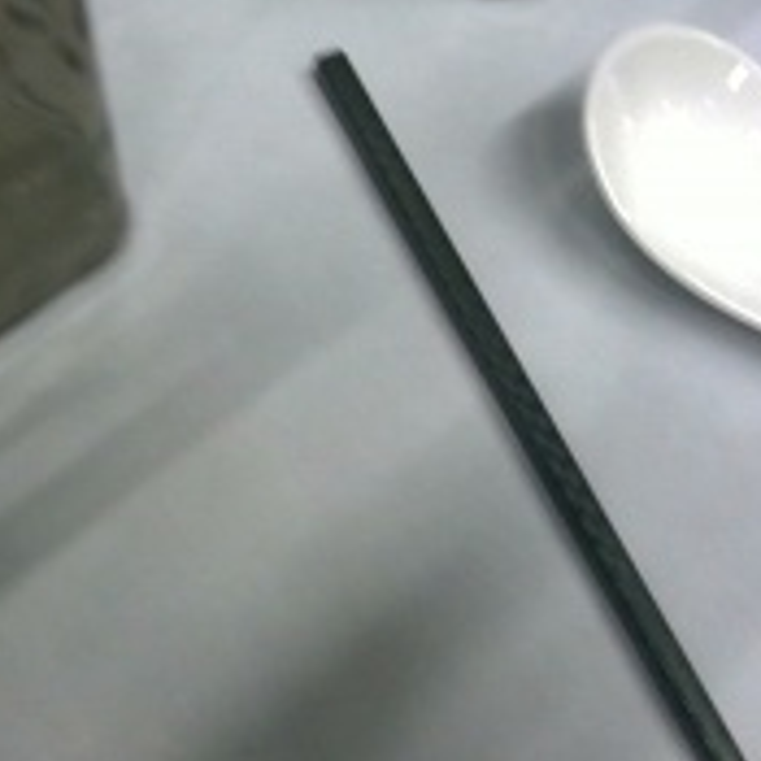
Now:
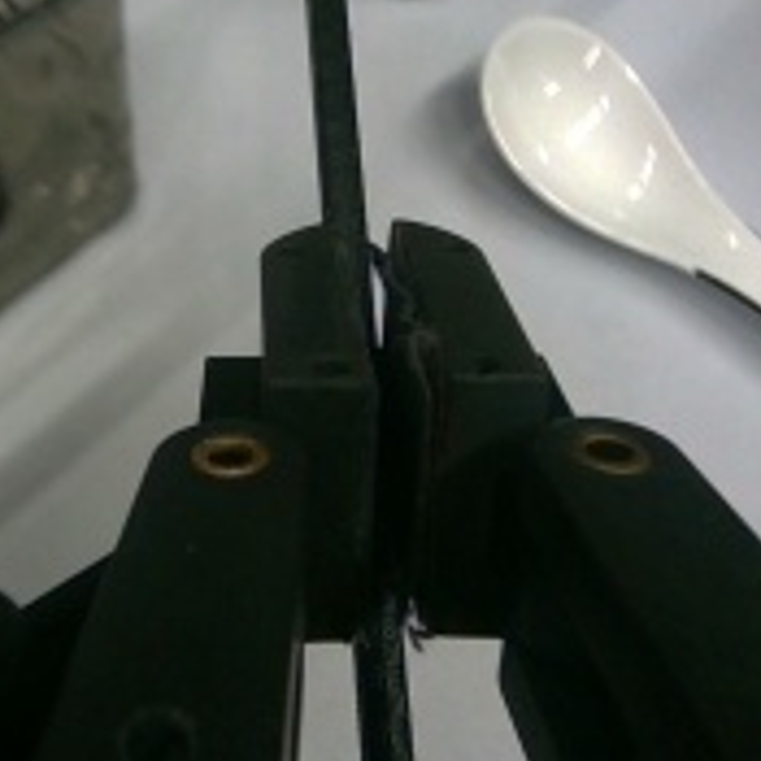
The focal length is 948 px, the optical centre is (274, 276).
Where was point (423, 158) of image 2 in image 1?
[504, 202]
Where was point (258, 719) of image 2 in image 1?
on the gripper
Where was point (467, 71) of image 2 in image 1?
[566, 91]
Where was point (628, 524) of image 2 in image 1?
on the gripper
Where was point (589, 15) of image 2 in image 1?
[729, 25]
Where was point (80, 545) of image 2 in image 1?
[5, 707]
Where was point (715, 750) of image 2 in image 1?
on the gripper
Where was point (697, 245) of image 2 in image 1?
out of view
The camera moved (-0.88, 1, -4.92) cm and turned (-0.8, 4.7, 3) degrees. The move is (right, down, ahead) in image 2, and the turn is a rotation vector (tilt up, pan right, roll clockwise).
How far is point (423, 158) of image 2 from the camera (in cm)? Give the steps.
Match in image 1: (504, 202)
Lens distortion: small
Corrected for the turn = (504, 202) rotated by (0.8, -4.7, -3) degrees = (419, 180)
Shift in y = 180 - 158 = 22 px
Pixels from centre = 180 - 276 = -96 px
Depth = (focal length × move down - pixels from centre × move ahead) / shift = (948 × 1 - (-96) × (-4.92)) / 22 = (948 - 472.32) / 22 = 475.68 / 22 = 21.6 cm
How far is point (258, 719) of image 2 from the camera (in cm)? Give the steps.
Match in image 1: it moves with the camera, so can't triangulate
Depth by eye ≈ 5.0 cm
